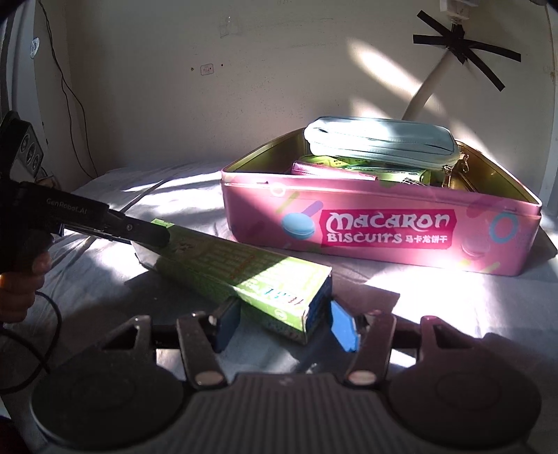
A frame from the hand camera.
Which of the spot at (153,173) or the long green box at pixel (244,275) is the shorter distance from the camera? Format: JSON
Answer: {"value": "long green box at pixel (244,275)"}
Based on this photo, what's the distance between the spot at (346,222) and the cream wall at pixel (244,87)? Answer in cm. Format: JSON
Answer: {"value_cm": 41.2}
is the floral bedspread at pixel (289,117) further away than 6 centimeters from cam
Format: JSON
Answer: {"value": null}
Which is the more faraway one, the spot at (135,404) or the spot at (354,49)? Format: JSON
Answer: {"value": "spot at (354,49)"}
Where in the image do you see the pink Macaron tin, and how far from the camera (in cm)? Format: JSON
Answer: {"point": [381, 227], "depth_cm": 19.2}
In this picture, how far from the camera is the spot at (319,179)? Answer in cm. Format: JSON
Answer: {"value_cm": 18.9}
